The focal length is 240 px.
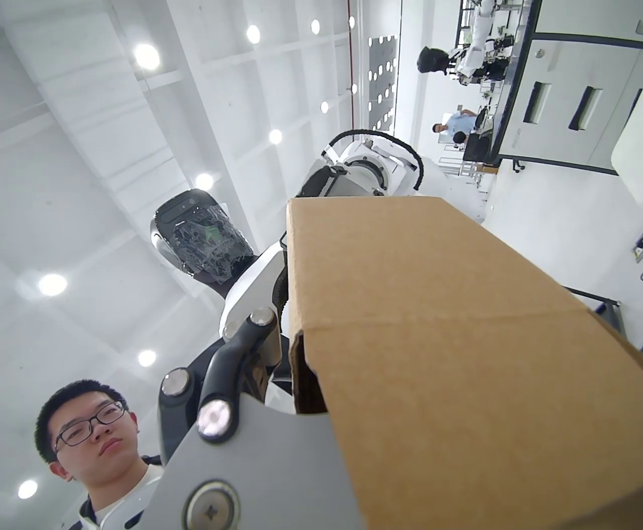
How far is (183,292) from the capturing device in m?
3.498

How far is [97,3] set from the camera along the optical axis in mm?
2169

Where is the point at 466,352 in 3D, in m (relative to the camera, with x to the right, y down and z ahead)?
(0.039, 0.025, 0.059)

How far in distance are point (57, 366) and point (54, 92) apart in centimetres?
281.6

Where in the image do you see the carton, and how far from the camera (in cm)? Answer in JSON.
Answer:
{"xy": [442, 341], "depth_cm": 6.2}

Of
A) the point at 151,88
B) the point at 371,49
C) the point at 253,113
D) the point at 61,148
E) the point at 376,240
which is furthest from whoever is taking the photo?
the point at 371,49

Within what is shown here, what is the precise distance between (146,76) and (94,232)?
198.9cm

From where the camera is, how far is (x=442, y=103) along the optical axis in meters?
4.916

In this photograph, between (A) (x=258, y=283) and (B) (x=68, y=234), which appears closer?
(A) (x=258, y=283)

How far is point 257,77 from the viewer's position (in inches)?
151.28

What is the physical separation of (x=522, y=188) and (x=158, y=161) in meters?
4.513

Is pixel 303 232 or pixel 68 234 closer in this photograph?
pixel 303 232

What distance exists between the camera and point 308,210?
12.0 cm

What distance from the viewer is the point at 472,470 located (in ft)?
0.133

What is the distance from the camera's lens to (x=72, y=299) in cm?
251.8

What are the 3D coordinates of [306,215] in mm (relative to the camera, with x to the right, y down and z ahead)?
(-3, -19, 115)

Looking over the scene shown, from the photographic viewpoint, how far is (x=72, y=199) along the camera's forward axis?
2395 mm

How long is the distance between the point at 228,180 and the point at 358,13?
505.0 cm
